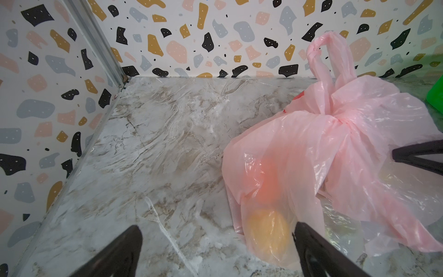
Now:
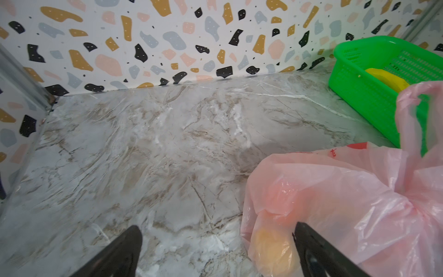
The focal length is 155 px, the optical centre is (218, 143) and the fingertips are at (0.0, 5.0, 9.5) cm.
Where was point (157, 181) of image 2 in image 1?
[208, 170]
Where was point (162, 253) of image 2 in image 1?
[207, 246]
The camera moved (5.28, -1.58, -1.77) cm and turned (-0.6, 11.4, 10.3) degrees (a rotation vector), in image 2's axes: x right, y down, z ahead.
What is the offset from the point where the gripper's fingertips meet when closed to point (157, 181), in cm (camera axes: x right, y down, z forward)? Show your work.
In image 1: (208, 170)
Lens distortion: small
With the camera's turn undone = (208, 170) rotated by (0.6, -11.4, -10.3) degrees = (182, 173)
Parallax in x = 182 - 157 = 25 px
Pixels from centre = 182 - 218 = -36 px
Depth = (focal length × move right - pixels from centre × move ahead) / parallax = (155 × 5.28 - (-36) × (-1.77)) / 25 = (818.4 - 63.72) / 25 = 754.68 / 25 = 30.2 cm
Right of the camera ≈ -12.1 cm
Down from the camera ≈ 6.7 cm
From the fingertips = (right, down, depth) - fingertips = (-12.1, 6.7, 30.2) - (0.0, 5.0, 9.5) = (-12.1, 1.7, 20.7) cm
Is that point where the fingertips would close? no
